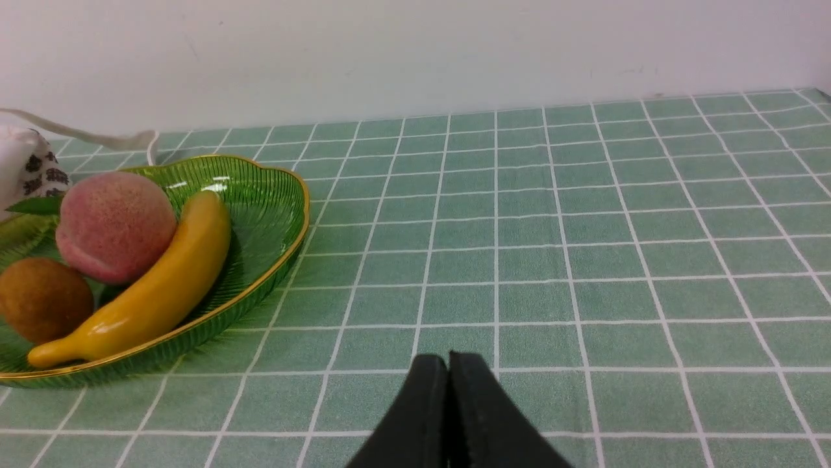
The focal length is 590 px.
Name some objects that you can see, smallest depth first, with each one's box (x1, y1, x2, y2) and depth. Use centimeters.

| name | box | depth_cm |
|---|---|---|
| yellow banana | [28, 190, 230, 369] | 34.6 |
| brown round fruit | [0, 257, 95, 345] | 35.9 |
| red peach | [55, 171, 177, 285] | 36.3 |
| green plate | [0, 155, 310, 387] | 47.4 |
| white patterned cloth | [0, 109, 158, 221] | 48.9 |

